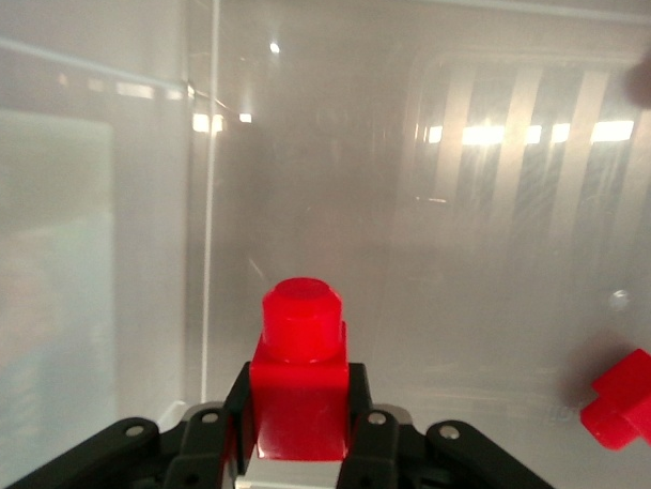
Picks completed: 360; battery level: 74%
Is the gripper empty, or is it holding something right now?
Holding something
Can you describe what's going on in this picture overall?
A black gripper is holding a red piece with a rounded knob on top, above a pale, shiny surface that looks like the inside of a plastic container. Another red piece lies near the right edge, and bright lights reflect off the plastic.
What's the straight distance from the spot at column 173, row 441 over to the spot at column 628, row 379 in centimetres?
25.9 centimeters
I want the one farther from the camera, the red block at pixel column 299, row 376 or the spot at column 628, row 379.
the spot at column 628, row 379
Tell me how far it is between the spot at column 495, row 255 and the red block at pixel column 299, row 376. [centimetres]
15.6 centimeters
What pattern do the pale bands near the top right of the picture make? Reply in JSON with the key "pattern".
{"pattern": "stripes"}
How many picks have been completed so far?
360 picks have been completed so far.
